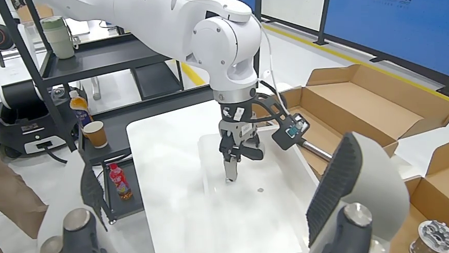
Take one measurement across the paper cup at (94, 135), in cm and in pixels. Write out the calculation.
True span ≈ 11.9 cm
Endpoints: (91, 122), (98, 148)
Span in the image = √((98 − 91)² + (148 − 122)²) = 27 px
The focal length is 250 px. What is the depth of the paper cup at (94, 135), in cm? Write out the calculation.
Distance from the camera = focal length × true span / span in the image = 250 × 11.9 / 27 = 110.2 cm
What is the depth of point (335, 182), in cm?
8.9
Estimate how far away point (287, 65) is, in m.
2.53
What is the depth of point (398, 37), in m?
2.12
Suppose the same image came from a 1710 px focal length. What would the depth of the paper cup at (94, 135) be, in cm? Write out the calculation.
Distance from the camera = focal length × true span / span in the image = 1710 × 11.9 / 27 = 753.7 cm
